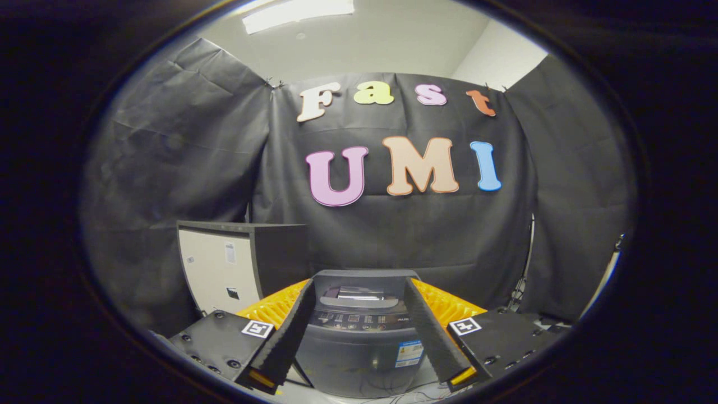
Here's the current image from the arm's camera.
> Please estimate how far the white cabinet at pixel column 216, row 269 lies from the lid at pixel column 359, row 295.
38.7 centimetres
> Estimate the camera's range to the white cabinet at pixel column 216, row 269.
Depth: 31.5 centimetres.
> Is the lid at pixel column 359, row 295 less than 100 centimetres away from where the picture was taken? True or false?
True.
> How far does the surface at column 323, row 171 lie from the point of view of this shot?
81.2 centimetres or so.
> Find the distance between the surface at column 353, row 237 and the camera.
Close to 77.4 centimetres.
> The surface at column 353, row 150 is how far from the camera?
Somewhere near 80.9 centimetres.
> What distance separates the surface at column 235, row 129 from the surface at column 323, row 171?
~53.6 centimetres
